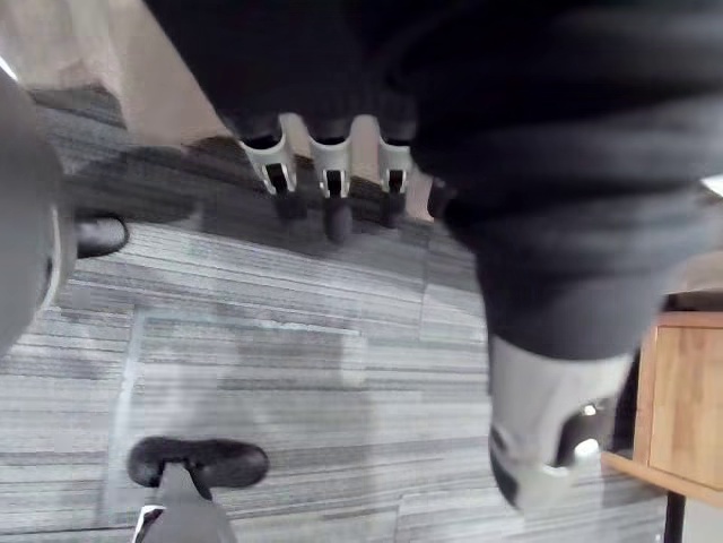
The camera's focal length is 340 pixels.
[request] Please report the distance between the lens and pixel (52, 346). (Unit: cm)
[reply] Approx. 44.9 centimeters
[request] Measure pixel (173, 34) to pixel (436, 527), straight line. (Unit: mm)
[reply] Approx. 839 millimeters
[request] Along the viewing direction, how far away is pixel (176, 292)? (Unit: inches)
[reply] Approx. 20.1 inches
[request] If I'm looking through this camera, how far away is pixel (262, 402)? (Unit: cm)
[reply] Approx. 55.4 centimeters
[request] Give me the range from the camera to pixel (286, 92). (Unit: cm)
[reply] Approx. 7.4 centimeters
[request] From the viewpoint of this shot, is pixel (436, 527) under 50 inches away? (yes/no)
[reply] Yes
